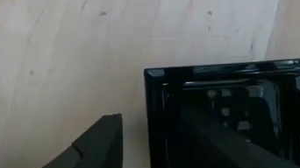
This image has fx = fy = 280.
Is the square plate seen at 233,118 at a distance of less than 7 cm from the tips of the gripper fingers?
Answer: yes
